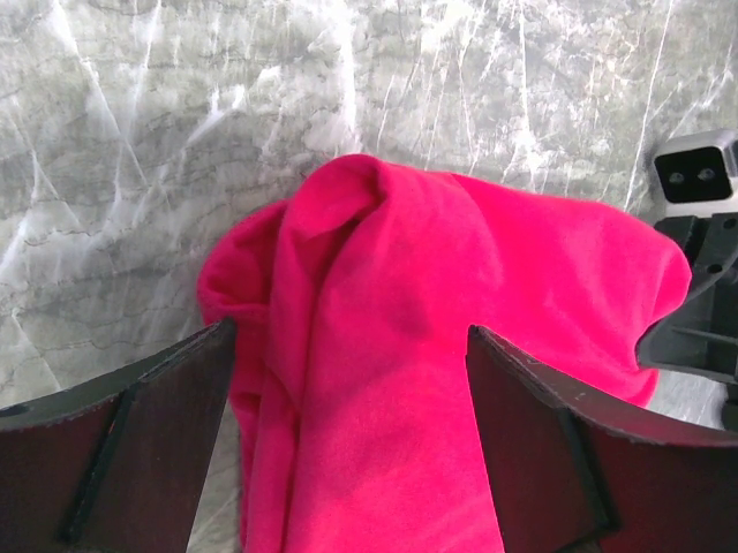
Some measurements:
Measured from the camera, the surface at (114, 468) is 8.0cm away.
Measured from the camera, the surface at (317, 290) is 15.3cm away.
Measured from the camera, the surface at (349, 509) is 17.4cm away.
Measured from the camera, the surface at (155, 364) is 10.3cm away.
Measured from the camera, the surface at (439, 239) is 17.6cm away.
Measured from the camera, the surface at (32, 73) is 12.0cm away.
